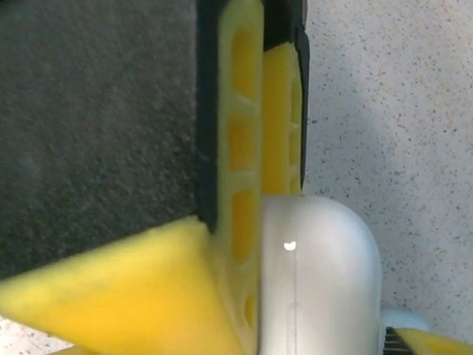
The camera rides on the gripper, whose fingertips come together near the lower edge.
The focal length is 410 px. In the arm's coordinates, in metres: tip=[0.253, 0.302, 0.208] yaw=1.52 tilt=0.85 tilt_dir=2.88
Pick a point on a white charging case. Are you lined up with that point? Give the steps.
White charging case: pixel (319, 288)
Going straight down, the gripper lands at: (269, 349)
Gap right in the image: about 0.003 m
Gap up in the image: about 0.011 m
Image right, in the arm's axes = (cos(yaw), sin(yaw)) = (cos(1.52), sin(1.52)) = (0.051, 0.999)
Image up, in the arm's axes = (-sin(yaw), cos(yaw)) = (-0.999, 0.051)
Move = gap right * image right + gap up * image up = 0.003 * (0.051, 0.999) + 0.011 * (-0.999, 0.051) = (-0.011, 0.004) m
New position = tip + move = (0.253, 0.302) + (-0.011, 0.004) = (0.242, 0.306) m
Length of the move = sqrt((-0.011)^2 + 0.004^2) = 0.012 m
Lined up (within 0.02 m)? 0.012 < 0.02, so yes
